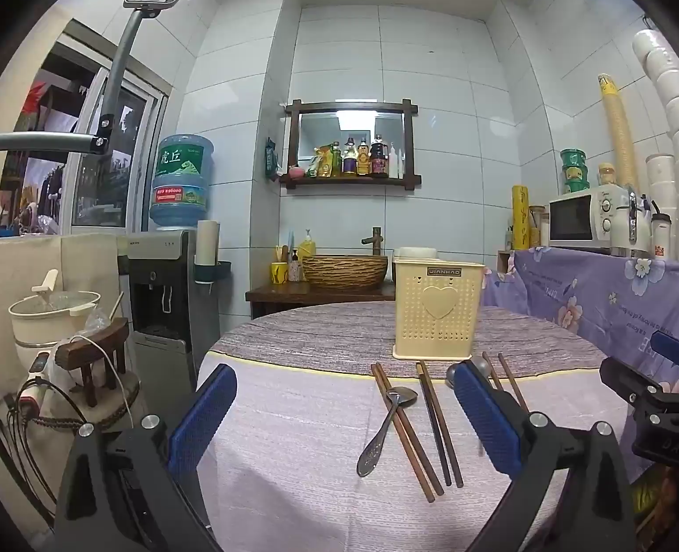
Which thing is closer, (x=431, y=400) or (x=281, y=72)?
(x=431, y=400)

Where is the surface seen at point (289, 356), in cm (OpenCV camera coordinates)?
(-8.2, 12.9, 41.8)

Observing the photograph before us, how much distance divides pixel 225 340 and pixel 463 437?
0.430 metres

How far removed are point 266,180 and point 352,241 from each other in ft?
1.868

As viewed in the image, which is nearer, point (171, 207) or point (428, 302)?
point (428, 302)

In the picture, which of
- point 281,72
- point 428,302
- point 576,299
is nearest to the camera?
point 428,302

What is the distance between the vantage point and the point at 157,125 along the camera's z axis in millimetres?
956

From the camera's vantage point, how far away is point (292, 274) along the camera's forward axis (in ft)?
4.511

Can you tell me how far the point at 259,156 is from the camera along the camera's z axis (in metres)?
1.135

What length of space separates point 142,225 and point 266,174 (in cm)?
65.3

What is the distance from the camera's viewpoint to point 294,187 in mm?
1483

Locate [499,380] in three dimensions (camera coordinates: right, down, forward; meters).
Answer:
(0.223, 0.144, 0.310)

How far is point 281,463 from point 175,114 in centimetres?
159.0

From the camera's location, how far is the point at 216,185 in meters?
1.107

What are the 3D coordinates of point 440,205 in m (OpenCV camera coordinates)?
(0.568, -0.404, 1.425)

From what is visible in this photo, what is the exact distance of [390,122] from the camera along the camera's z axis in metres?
1.408

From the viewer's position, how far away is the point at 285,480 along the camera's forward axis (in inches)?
6.39

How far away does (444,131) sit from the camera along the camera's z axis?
4.519ft

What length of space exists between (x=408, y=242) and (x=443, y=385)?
3.988 ft

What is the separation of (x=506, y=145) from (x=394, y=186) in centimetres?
83.6

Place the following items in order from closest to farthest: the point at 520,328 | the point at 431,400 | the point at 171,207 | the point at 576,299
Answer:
the point at 431,400 < the point at 520,328 < the point at 576,299 < the point at 171,207

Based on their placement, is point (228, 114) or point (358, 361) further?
point (228, 114)

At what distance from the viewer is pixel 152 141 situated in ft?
3.130
